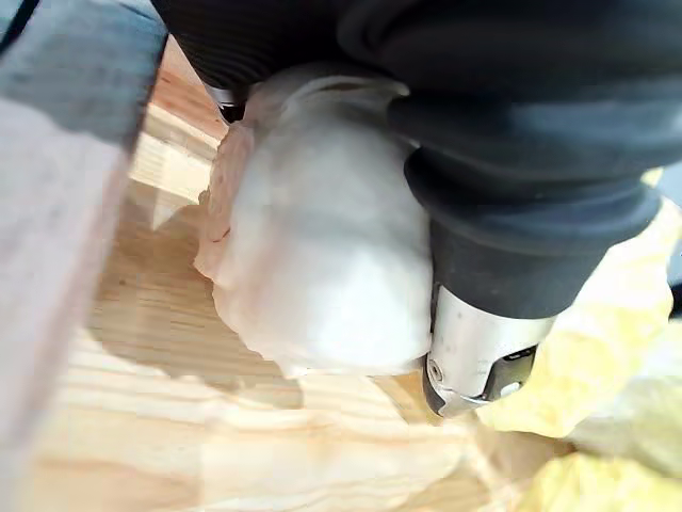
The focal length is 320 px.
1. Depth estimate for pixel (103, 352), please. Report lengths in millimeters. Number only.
118
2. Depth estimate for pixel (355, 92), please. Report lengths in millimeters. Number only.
73
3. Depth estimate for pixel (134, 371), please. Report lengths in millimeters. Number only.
122
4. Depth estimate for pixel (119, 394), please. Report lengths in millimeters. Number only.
117
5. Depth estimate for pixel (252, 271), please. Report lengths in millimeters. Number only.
84
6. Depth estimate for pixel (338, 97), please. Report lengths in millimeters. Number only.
73
